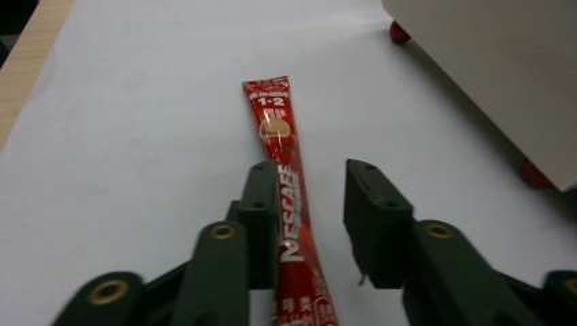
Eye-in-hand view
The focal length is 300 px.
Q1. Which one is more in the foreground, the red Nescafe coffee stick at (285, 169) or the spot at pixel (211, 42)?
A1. the red Nescafe coffee stick at (285, 169)

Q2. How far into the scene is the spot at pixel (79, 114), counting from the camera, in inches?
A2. about 6.1 in

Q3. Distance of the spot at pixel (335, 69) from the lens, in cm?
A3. about 18.5 cm

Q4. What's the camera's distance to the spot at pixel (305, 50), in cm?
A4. about 19.5 cm

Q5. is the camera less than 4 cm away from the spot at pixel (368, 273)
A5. no

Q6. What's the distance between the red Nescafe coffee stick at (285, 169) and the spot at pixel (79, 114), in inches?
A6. about 4.8 in

